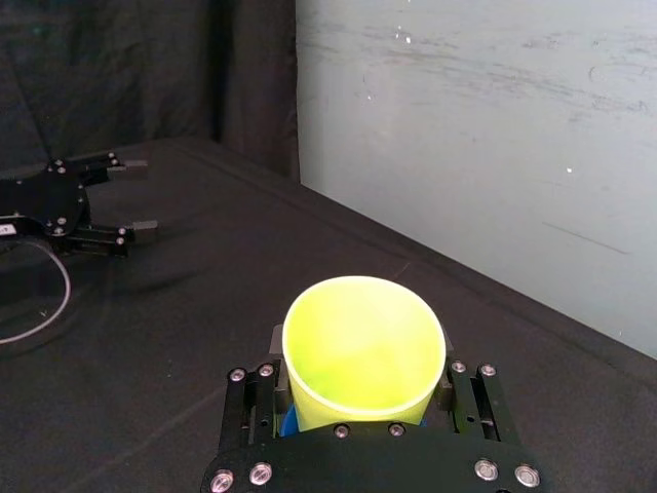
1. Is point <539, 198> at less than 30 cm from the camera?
no
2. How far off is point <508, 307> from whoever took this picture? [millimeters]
approximately 383 mm
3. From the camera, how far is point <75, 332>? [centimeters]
approximately 34.8 cm
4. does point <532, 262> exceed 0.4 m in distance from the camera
yes
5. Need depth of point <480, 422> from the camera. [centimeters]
approximately 14.4 cm
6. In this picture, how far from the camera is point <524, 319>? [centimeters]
approximately 36.8 cm
